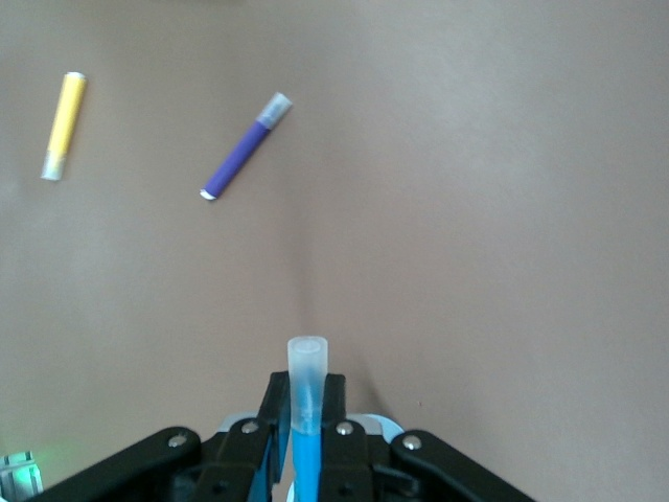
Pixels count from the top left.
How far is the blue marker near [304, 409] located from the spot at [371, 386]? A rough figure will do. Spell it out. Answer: two hundred thirty-three millimetres
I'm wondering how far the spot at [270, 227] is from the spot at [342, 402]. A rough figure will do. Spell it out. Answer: two hundred ninety-three millimetres
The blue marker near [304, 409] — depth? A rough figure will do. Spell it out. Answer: one hundred fifty-eight millimetres
